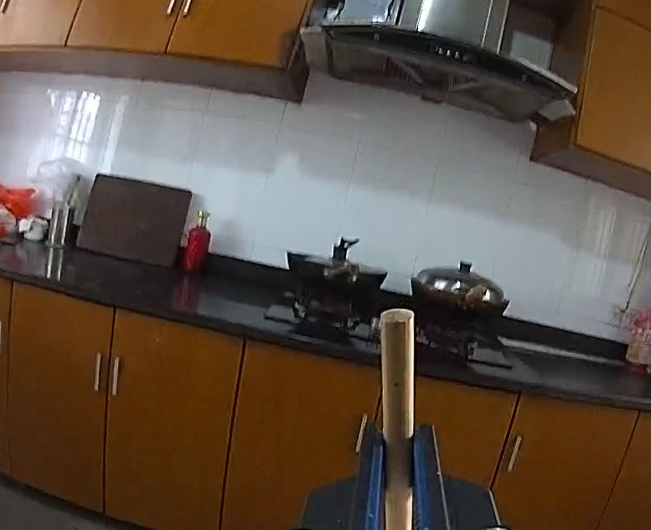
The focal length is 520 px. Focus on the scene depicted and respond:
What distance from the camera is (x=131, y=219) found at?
181.1 centimetres

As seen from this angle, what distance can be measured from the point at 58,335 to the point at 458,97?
4.905ft

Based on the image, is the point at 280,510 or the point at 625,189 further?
the point at 625,189

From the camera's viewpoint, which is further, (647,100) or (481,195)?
(481,195)

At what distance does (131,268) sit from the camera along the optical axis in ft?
5.47

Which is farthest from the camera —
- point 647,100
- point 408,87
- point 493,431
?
point 408,87

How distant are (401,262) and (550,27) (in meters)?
1.13

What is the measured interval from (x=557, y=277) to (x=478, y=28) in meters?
0.97

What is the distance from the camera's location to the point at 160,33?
1.48m

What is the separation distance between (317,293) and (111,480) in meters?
0.85

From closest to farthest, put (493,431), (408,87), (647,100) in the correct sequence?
(493,431)
(647,100)
(408,87)

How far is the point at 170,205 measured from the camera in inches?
71.75

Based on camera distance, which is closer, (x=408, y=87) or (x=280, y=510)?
(x=280, y=510)

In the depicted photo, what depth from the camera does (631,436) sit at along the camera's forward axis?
1.29m

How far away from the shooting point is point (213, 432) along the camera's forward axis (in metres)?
1.33

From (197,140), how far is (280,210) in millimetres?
419

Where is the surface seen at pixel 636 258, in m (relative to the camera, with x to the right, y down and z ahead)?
(1.239, -0.047, 1.812)

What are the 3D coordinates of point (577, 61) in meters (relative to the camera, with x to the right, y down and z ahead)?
(0.813, -0.703, 1.489)

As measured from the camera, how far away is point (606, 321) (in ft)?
6.00

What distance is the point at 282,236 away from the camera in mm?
1861

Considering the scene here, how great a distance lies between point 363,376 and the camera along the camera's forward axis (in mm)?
1307

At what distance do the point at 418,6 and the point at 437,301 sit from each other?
0.95m

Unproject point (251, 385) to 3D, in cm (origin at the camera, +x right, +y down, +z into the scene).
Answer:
(-19.7, 30.9, 131.8)
